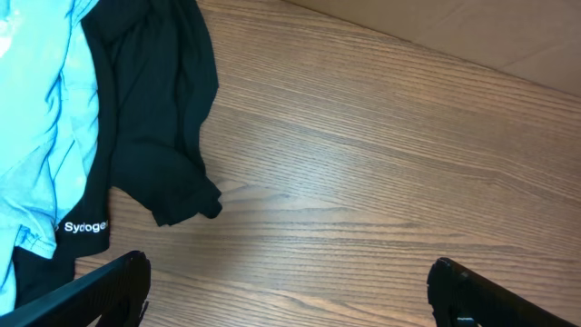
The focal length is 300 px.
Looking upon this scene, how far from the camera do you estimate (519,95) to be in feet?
1.486

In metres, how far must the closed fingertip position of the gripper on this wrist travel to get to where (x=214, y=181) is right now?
0.289

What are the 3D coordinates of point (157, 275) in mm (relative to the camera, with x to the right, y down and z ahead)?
(-159, 132, 347)

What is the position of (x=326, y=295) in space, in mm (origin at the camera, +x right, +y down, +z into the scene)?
(44, 169, 378)

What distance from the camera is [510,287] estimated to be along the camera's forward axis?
42.2 centimetres

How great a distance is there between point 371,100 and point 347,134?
0.062 metres

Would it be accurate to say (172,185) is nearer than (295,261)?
Yes

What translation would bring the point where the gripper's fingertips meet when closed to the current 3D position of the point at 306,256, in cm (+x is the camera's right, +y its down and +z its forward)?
(1.9, 8.5, 28.3)

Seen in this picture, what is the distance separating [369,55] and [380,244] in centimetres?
26.3

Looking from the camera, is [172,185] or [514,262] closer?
[172,185]

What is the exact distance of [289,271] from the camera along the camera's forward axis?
37.3 cm

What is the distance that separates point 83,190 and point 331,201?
29.2 cm

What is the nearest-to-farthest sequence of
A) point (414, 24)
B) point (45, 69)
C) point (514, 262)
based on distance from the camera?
point (45, 69)
point (414, 24)
point (514, 262)

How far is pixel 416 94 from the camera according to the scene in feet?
1.392

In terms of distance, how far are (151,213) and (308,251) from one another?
0.198 meters

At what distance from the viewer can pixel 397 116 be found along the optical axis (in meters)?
0.416

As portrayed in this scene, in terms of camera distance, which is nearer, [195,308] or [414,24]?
[195,308]

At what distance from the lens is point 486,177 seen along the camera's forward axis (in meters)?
0.431

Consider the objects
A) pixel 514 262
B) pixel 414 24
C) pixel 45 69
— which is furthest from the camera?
pixel 514 262

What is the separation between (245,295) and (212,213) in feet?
0.356

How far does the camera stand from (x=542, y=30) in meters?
0.342

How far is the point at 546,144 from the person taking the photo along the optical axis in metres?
0.454

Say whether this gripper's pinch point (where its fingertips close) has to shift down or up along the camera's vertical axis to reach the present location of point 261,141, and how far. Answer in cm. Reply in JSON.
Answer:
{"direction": "up", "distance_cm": 6.3}

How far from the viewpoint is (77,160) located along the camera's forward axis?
12.68 inches

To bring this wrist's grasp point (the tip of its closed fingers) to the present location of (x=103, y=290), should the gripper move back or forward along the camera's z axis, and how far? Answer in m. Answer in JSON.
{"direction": "back", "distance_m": 0.023}

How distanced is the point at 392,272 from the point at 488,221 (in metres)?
0.167

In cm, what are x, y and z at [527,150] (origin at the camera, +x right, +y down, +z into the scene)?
(36.2, -2.1, 44.7)
